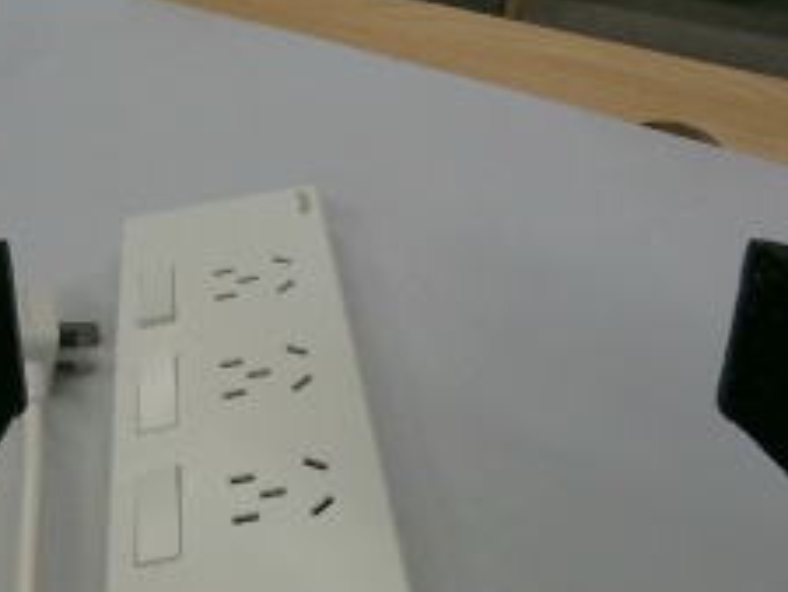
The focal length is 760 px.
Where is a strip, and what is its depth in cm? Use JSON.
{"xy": [250, 411], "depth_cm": 25.1}
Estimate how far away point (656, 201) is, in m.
0.330
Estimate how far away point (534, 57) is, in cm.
45.5
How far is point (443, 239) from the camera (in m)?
0.330
